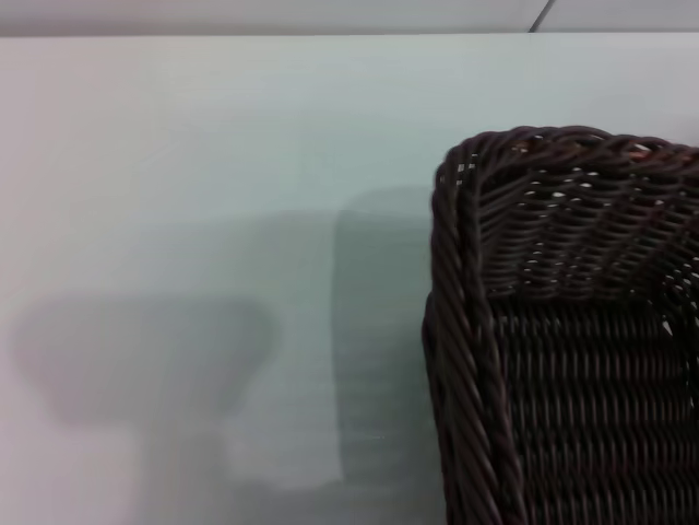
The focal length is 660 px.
**Question:** Tell me whether the surface at (565,19) is closer to the camera than the surface at (431,404). Write 1 for yes and 0 for no.
**Answer:** 0

**Question:** which one is more distant the surface at (22,313) or the brown basket at (568,329)
**Answer:** The brown basket at (568,329)

**Question:** In three-dimensional space, how far apart are the brown basket at (568,329) and the surface at (225,447)?
**Answer:** 7.0 in

**Question:** So how far away from us is the surface at (346,151) in this picture?
**Answer:** 14.3 in

